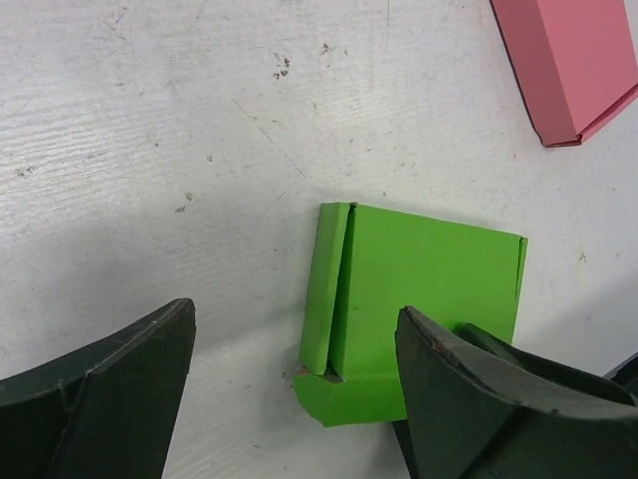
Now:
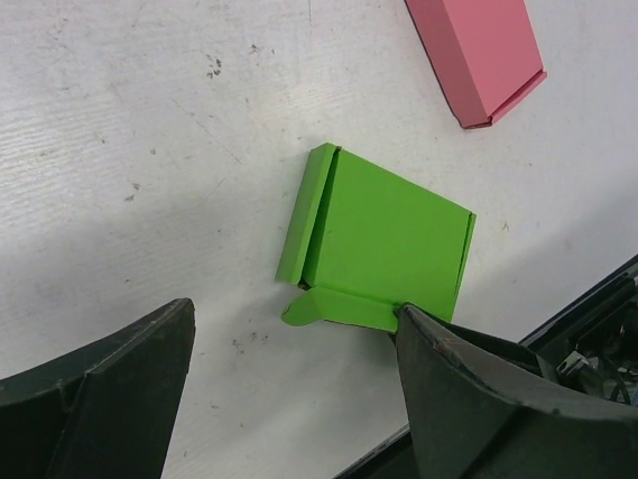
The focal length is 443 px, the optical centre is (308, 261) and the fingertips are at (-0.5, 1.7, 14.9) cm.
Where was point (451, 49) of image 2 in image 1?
[540, 57]
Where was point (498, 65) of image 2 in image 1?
[592, 77]
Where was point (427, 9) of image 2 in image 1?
[517, 11]
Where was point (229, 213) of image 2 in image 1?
[287, 231]
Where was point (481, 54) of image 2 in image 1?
[574, 63]
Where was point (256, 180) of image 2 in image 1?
[319, 194]
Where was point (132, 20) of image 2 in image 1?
[197, 12]
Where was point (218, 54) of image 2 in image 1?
[286, 53]
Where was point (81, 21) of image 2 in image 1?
[141, 11]
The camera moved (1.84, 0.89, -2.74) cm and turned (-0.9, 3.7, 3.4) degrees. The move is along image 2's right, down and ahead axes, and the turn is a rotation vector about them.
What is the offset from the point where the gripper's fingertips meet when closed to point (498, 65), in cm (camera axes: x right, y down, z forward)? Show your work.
Match in image 1: (592, 77)
Lens distortion: small
Corrected for the turn = (592, 77) rotated by (0.9, -3.7, -3.4) degrees = (544, 61)
Disparity in x = 544 − 498 = 46 px
Pixels from centre = 544 − 308 = 236 px
Depth = (focal length × move right − pixels from centre × move ahead) / disparity = (443 × 1.84 − 236 × (-2.74)) / 46 = (815.12 − (-646.64)) / 46 = 1461.76 / 46 = 31.8 cm
Right of the camera ≈ 13.8 cm
Down from the camera ≈ -14.2 cm
From the fingertips = (right, down, depth) − fingertips = (13.8, -14.2, 31.8) − (-0.5, 1.7, 14.9) = (14.3, -15.9, 16.9) cm
Between the fingers? no
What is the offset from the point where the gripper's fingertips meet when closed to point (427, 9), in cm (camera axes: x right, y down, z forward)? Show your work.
Match in image 1: (517, 11)
Lens distortion: small
Corrected for the turn = (517, 11) rotated by (0.9, -3.7, -3.4) degrees = (470, -2)
Disparity in x = 470 − 427 = 43 px
Pixels from centre = 470 − 308 = 162 px
Depth = (focal length × move right − pixels from centre × move ahead) / disparity = (443 × 1.84 − 162 × (-2.74)) / 43 = (815.12 − (-443.88)) / 43 = 1259 / 43 = 29.3 cm
Right of the camera ≈ 8.0 cm
Down from the camera ≈ -16.9 cm
From the fingertips = (right, down, depth) − fingertips = (8.0, -16.9, 29.3) − (-0.5, 1.7, 14.9) = (8.5, -18.6, 14.4) cm
Between the fingers? no
